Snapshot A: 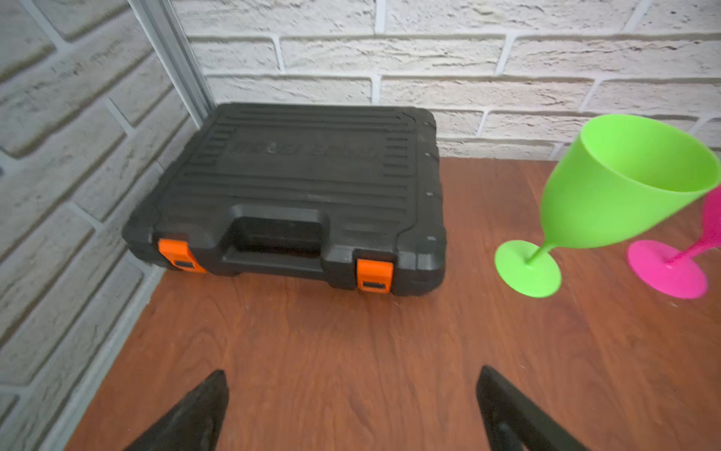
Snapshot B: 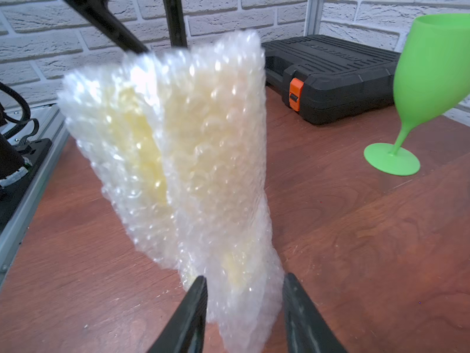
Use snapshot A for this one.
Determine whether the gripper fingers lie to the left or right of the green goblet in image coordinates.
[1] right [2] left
2
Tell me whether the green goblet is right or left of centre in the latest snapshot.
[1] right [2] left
1
